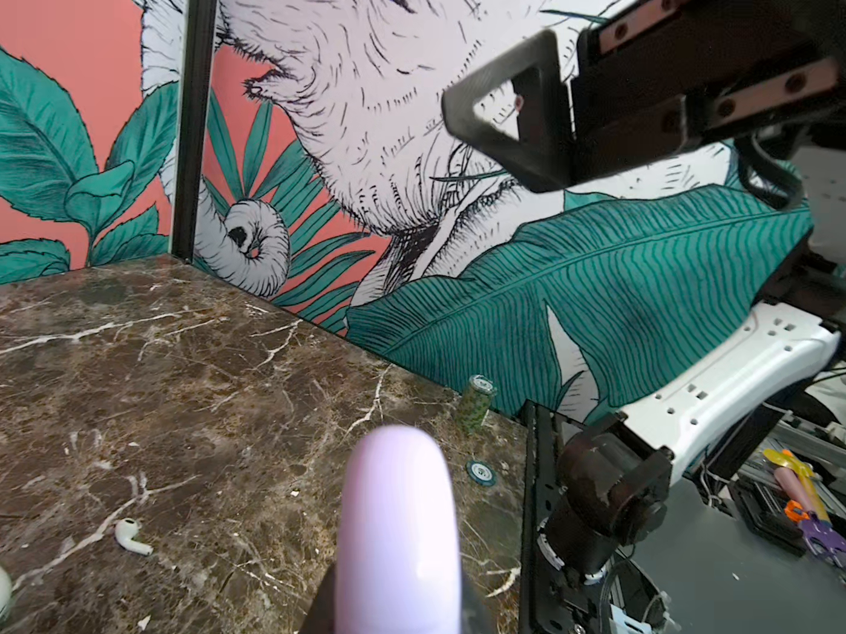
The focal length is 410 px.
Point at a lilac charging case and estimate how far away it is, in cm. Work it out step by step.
Position in the image: (398, 561)
Edge pixels: (335, 574), (460, 577)
Size in pixels = √((460 - 335)² + (577 - 574)²) = 125 px
True size ≈ 2.0 cm
Distance from the camera = focal length × true size / size in pixels = 410 × 2.0 / 125 = 6.6 cm
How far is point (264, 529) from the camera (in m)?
0.357
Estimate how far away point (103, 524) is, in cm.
31.8
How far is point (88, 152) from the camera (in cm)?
61.4
